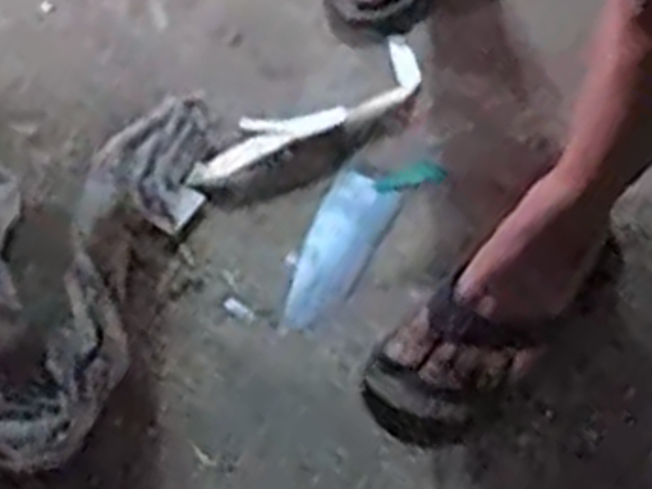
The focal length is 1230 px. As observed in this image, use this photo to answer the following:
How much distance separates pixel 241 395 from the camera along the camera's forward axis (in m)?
1.045

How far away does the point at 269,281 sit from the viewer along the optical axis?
1094mm

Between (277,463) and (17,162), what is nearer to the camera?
(277,463)

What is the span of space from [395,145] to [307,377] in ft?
0.809

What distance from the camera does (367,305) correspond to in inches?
42.39

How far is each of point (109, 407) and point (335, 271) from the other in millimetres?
229

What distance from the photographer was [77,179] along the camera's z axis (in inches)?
43.90

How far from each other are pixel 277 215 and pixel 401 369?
19.4 cm

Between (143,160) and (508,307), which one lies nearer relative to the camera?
(508,307)

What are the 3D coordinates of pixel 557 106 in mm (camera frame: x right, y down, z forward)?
(219, -131, 1159)

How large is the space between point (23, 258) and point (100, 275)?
74mm

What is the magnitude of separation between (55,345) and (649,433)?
51.5 cm

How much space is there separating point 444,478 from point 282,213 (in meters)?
0.283

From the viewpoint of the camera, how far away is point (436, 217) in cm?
111.3

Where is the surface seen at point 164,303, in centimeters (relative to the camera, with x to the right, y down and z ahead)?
(-14.2, 5.2, 108.3)

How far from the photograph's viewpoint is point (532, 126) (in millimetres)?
1156

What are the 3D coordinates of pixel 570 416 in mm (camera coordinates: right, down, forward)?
(211, 149, 1059)

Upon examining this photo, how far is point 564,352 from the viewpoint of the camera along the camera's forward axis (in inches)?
43.05

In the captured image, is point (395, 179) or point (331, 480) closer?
point (331, 480)

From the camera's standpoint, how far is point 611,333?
3.640ft

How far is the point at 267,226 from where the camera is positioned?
111.9 centimetres
